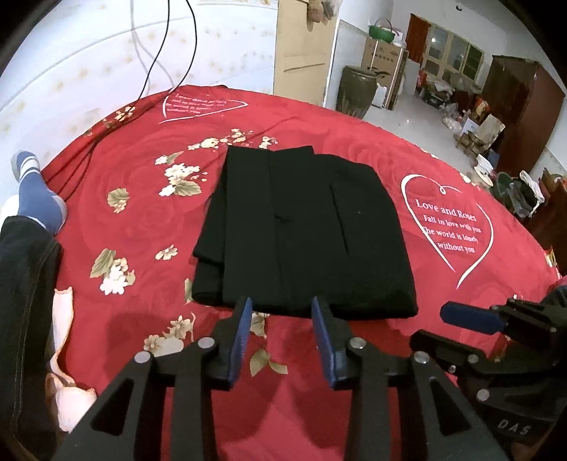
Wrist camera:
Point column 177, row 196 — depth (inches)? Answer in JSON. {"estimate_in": 9.9}
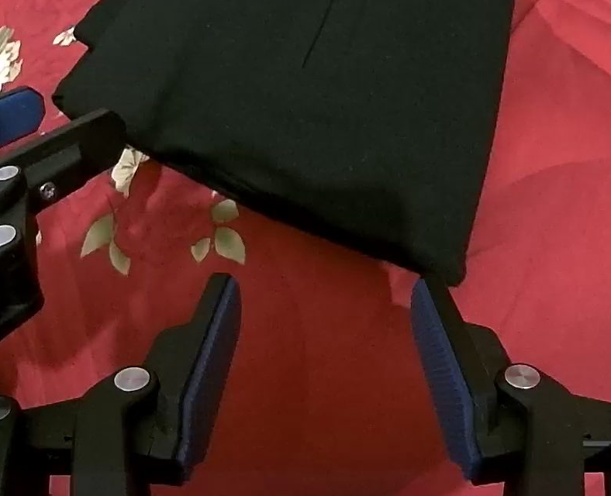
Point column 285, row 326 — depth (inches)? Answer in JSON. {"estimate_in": 7.0}
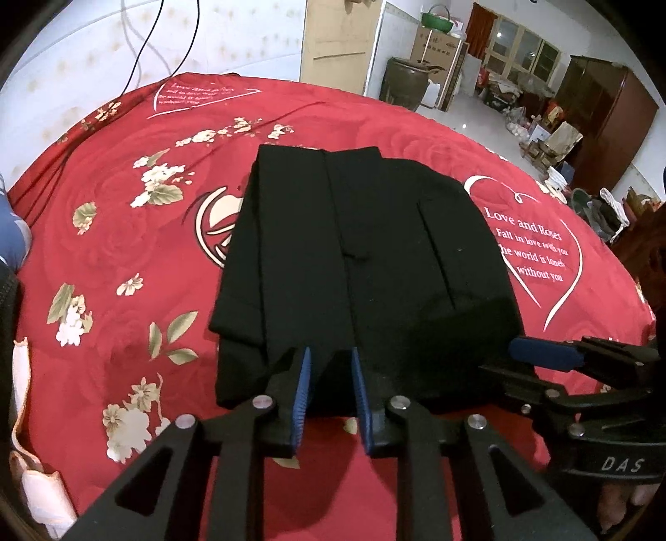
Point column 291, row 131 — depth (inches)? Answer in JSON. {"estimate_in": 10.3}
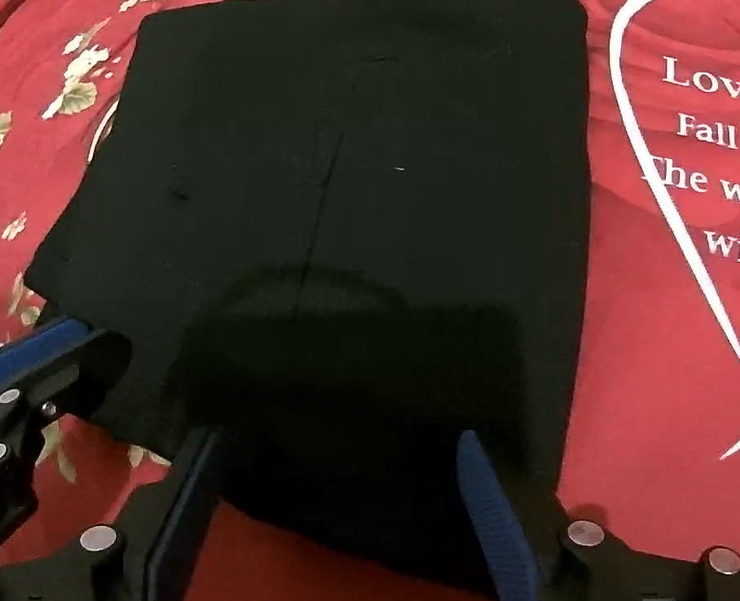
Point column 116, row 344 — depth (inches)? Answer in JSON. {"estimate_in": 5.8}
